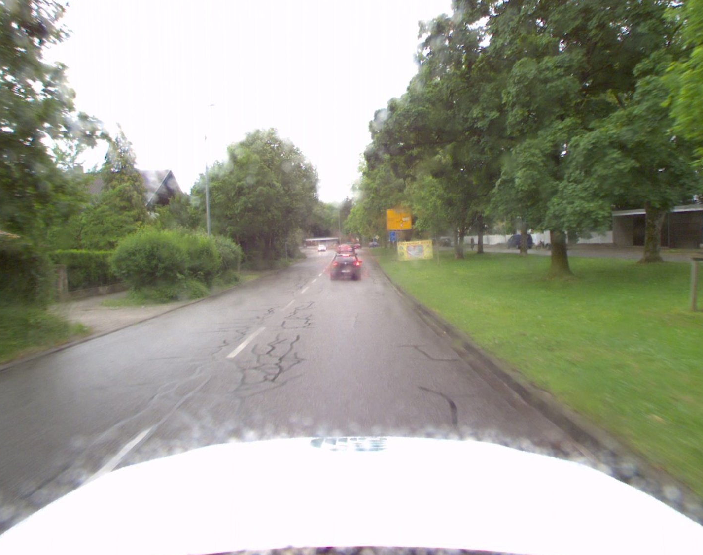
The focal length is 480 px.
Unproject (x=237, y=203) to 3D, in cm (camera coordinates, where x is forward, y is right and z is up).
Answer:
(3669, -892, 570)

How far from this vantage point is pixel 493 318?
9.52 metres

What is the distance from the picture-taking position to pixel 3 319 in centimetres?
905

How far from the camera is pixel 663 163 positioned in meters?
15.3

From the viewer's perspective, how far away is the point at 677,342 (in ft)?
22.0

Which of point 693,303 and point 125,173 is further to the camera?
point 125,173

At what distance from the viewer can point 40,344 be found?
9.17 m

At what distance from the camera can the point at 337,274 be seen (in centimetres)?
2636

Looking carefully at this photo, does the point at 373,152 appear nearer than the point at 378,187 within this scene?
Yes

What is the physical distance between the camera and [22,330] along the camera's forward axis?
30.0ft

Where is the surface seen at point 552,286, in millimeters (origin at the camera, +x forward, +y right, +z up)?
(15483, 6407, -271)

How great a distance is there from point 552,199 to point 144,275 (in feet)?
46.9

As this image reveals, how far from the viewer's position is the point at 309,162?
42.1 meters

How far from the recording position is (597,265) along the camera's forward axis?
2290 cm

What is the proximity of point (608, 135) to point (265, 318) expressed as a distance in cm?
1001

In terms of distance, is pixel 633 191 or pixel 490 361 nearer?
pixel 490 361

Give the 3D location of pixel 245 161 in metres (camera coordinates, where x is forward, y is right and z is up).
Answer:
(32.43, -7.35, 7.90)

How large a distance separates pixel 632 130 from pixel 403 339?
29.6 ft

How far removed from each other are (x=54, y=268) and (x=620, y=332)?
38.3 ft

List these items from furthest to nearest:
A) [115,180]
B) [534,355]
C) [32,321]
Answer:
[115,180], [32,321], [534,355]

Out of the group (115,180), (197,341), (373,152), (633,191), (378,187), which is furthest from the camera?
(378,187)

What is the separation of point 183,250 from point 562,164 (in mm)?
14387

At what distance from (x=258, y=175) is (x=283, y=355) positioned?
33260 millimetres
